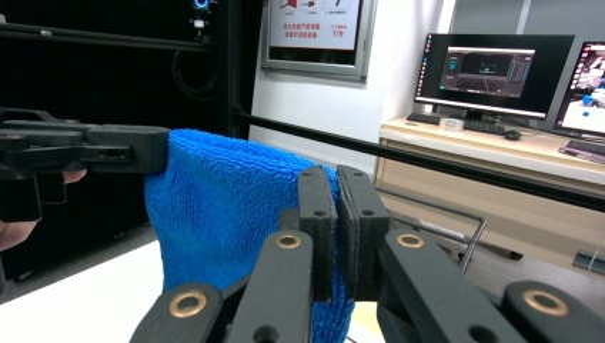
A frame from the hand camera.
From the viewpoint of this photo, the surface at (575, 112) is 4.2 ft away.
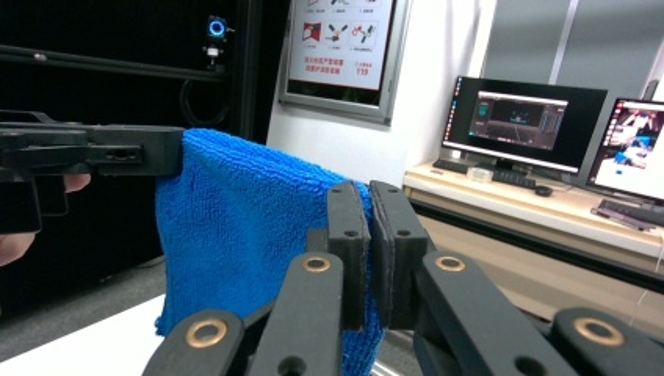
From the viewpoint of this photo, the surface at (378, 60) is 4.6 ft away.
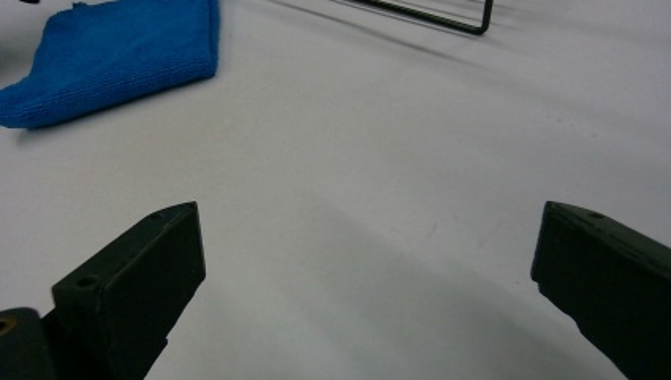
From the viewpoint of this photo, the surface at (594, 246) is 0.2 ft away.
